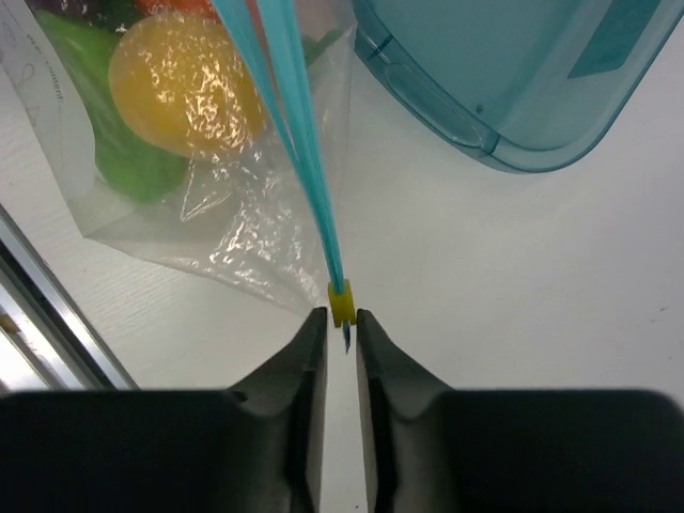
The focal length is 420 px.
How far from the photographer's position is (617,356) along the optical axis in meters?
0.471

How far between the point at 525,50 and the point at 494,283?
0.214 metres

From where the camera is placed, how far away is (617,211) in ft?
1.432

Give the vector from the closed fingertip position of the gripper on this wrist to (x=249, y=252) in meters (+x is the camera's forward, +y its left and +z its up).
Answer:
(0.171, 0.072, 0.026)

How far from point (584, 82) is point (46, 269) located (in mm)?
438

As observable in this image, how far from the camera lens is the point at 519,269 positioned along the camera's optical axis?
0.411 m

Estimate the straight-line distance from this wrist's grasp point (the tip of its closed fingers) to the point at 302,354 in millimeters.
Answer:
52

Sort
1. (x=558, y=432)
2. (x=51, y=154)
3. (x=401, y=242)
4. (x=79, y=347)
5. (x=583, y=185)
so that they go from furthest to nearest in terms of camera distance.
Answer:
(x=583, y=185)
(x=401, y=242)
(x=79, y=347)
(x=51, y=154)
(x=558, y=432)

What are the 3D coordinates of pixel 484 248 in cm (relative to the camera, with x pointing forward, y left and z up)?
(39.5, -13.1, 1.2)

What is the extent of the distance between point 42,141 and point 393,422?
329mm

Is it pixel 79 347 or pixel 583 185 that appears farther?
pixel 583 185

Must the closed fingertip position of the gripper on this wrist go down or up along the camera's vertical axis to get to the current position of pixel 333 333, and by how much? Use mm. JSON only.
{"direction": "down", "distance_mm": 44}

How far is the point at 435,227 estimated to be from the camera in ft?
1.234

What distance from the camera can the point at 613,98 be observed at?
1.023 feet

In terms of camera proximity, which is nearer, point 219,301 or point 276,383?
point 276,383

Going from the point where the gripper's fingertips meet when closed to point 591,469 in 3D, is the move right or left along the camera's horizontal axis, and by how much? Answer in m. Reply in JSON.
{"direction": "right", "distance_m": 0.020}

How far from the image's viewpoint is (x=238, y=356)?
343 mm

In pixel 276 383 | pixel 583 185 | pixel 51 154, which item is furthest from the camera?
pixel 583 185

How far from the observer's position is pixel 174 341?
0.326m

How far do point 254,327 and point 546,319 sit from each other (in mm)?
296

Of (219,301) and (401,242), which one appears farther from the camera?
(401,242)

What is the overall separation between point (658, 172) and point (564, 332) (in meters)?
0.200

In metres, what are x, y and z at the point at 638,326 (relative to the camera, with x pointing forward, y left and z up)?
(0.473, -0.334, -0.075)

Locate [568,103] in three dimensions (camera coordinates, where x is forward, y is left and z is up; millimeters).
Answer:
(343, -183, 131)

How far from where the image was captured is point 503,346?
42.1cm

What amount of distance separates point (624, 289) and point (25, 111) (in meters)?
0.566

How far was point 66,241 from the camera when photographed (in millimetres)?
292
